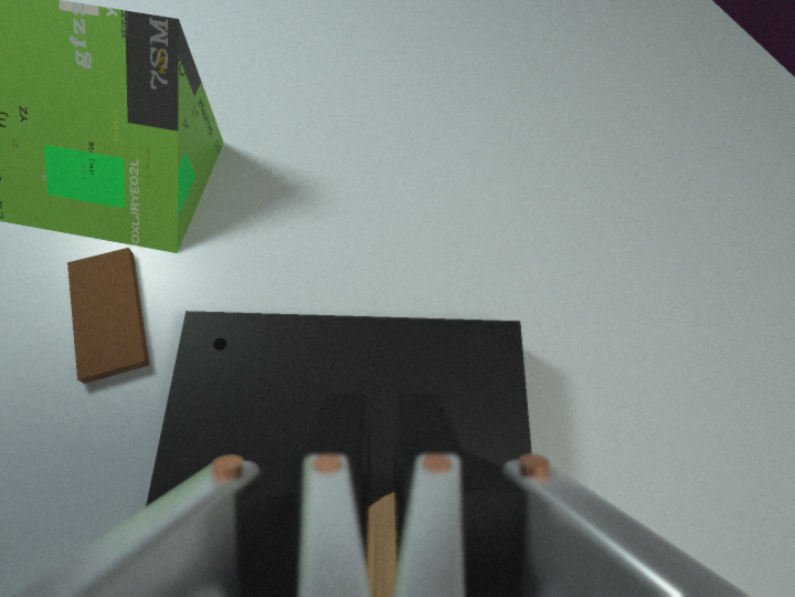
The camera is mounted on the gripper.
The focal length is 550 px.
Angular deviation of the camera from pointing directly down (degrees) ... 26
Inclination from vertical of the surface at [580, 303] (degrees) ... 90
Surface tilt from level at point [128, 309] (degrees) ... 0
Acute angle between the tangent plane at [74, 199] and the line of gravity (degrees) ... 43
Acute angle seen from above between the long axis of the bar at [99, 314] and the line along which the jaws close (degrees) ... 72
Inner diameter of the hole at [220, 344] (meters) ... 0.006
